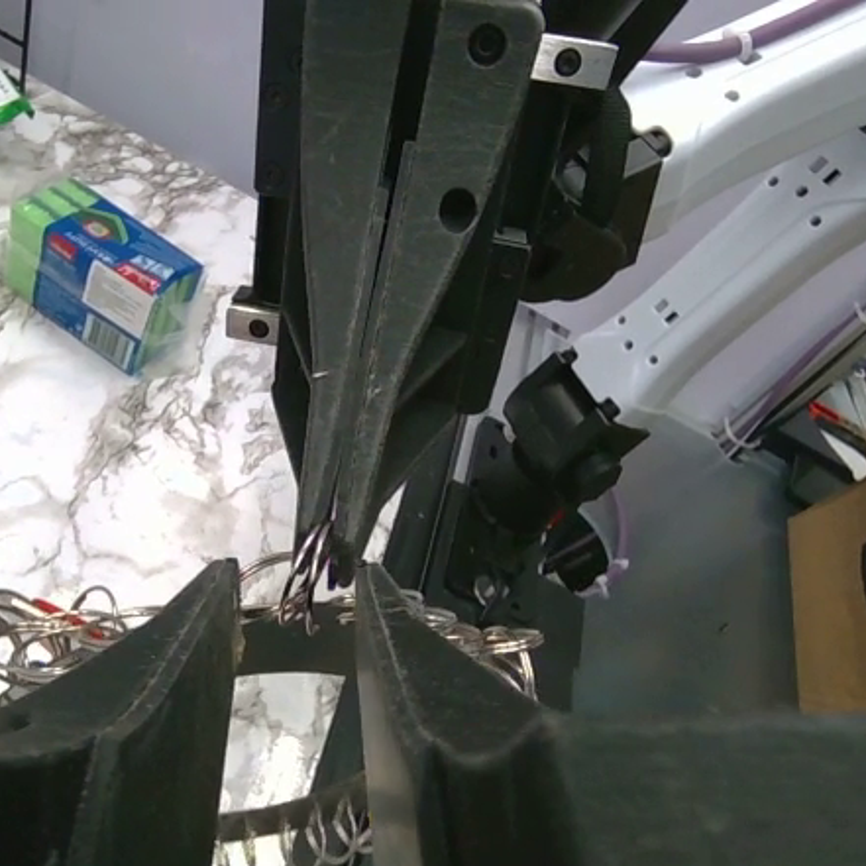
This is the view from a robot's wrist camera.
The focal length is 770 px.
the blue-green sponge packet physical width - 0.093m
distance camera to the blue-green sponge packet - 0.514m
the blue-green sponge packet longest dimension - 0.137m
